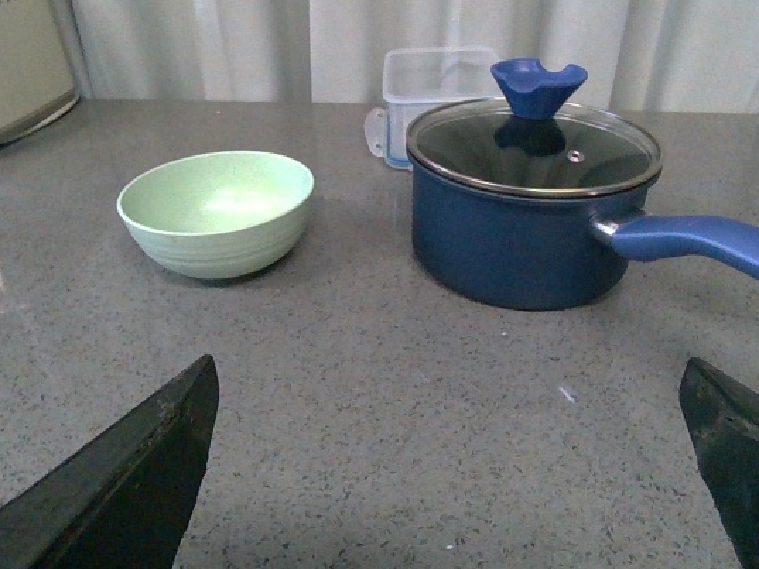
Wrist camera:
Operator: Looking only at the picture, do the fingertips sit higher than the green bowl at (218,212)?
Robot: Nope
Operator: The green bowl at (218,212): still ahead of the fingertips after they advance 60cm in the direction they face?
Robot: Nope
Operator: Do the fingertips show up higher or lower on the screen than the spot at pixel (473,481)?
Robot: Higher
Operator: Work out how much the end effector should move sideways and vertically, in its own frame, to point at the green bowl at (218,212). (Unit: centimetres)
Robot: 14.7cm to the left / 13.1cm down
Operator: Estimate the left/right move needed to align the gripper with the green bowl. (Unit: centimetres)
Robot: 14.7cm to the left
